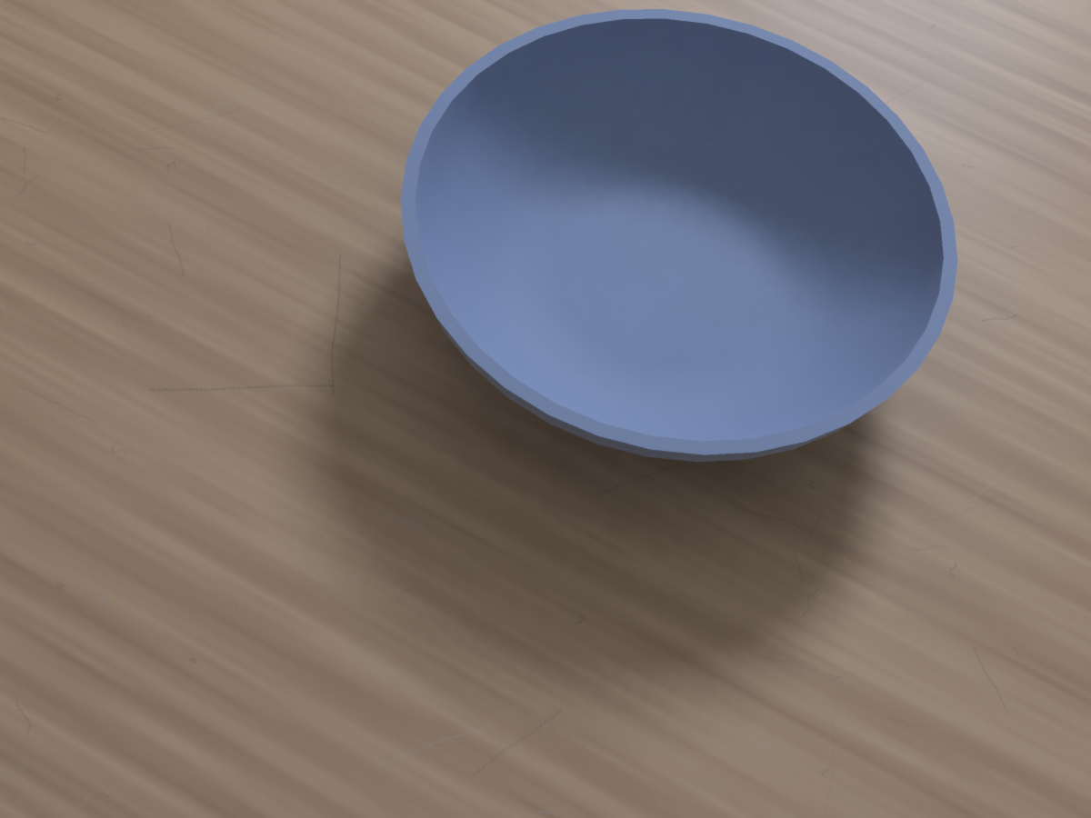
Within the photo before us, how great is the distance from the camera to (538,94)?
35.2cm

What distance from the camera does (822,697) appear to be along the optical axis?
0.301 metres

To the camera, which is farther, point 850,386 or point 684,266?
point 684,266

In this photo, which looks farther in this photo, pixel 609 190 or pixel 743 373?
pixel 609 190

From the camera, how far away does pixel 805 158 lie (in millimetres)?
357

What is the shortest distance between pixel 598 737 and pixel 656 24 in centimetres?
16.2

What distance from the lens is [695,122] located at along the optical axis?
0.362 meters

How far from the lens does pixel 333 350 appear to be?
33.2cm

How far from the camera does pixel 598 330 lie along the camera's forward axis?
0.336 metres

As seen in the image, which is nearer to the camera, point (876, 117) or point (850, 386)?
point (850, 386)

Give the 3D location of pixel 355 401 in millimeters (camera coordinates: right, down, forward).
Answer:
(-40, -2, 326)

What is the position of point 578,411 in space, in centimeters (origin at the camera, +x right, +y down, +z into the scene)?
(0.7, 0.0, 31.7)

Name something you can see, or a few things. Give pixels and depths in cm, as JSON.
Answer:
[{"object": "bowl", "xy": [678, 234], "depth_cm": 35.2}]

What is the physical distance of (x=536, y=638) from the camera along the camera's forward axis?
0.302 meters

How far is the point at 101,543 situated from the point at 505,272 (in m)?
0.103

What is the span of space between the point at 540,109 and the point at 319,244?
0.193 ft

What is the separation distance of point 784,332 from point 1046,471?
6.3 cm

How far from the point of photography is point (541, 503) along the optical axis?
31.7 centimetres
